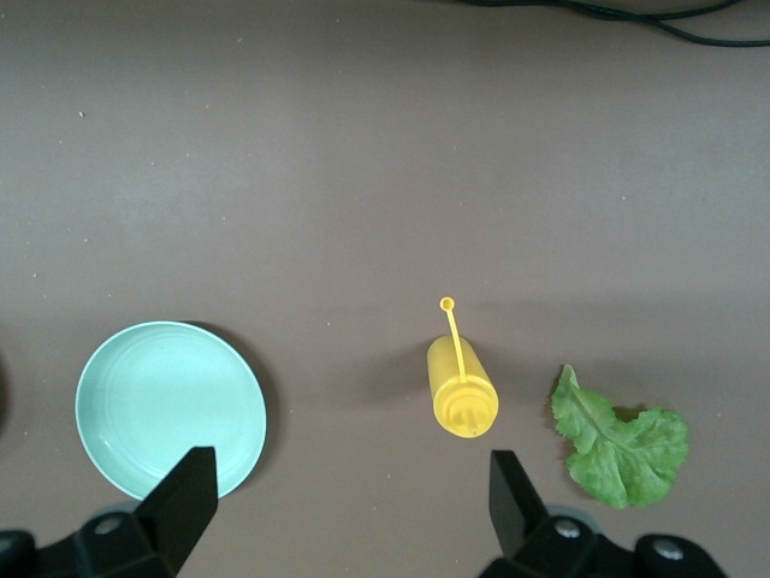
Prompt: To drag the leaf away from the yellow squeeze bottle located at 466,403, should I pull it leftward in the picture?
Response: no

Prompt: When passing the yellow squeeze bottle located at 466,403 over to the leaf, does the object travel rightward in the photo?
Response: yes

